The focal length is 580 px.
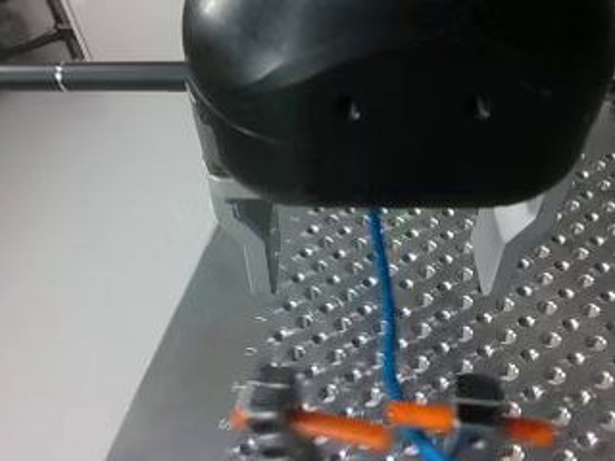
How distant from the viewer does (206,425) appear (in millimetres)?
264

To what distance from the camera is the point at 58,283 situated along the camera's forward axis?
136.2 centimetres

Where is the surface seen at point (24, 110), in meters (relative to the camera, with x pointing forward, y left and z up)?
(1.989, 0.933, 0.395)

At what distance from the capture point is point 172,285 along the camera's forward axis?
4.342 ft

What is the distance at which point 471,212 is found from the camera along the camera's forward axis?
346 mm

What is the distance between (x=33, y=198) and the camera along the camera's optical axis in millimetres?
1616

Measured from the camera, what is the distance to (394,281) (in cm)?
31.2

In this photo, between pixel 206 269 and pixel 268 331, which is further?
pixel 206 269

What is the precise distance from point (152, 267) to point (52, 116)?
33.76 inches

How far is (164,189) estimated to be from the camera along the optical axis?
1575mm

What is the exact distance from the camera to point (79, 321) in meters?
1.271

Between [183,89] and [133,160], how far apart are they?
114.8cm

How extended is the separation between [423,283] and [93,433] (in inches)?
37.56

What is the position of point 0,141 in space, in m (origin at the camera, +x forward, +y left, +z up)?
(1.861, 0.944, 0.275)

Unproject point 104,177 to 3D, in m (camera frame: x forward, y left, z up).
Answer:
(1.645, 0.558, 0.145)

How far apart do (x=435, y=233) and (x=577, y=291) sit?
0.271 ft

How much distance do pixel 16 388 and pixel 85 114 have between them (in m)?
1.022

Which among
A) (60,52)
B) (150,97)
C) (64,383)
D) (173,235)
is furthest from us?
(60,52)

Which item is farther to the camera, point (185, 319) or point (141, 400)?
point (185, 319)

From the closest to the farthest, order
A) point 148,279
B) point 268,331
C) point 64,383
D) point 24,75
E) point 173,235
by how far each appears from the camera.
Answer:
point 268,331 < point 24,75 < point 64,383 < point 148,279 < point 173,235

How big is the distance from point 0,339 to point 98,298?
0.676 ft

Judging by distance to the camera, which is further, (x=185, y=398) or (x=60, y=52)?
(x=60, y=52)

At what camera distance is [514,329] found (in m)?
0.279
